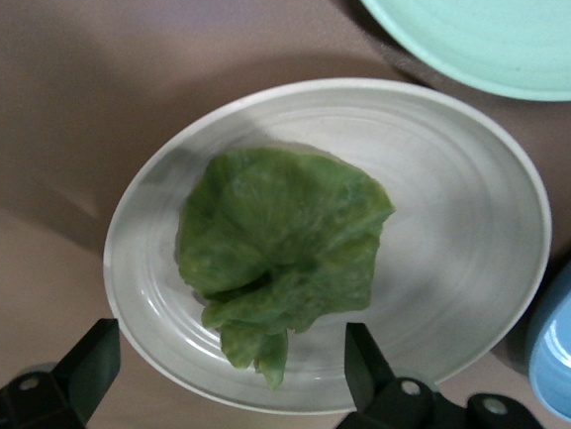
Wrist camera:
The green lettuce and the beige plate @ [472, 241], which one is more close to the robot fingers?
green lettuce
